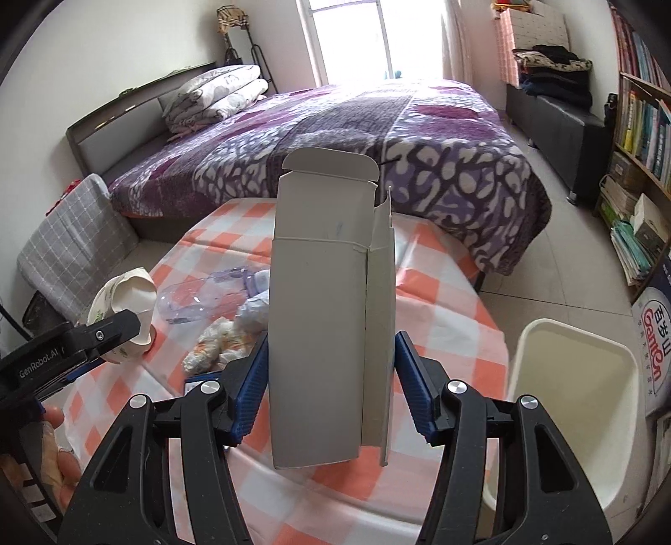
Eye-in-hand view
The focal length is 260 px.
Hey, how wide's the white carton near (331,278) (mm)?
58mm.

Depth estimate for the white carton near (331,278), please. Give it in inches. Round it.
5in.

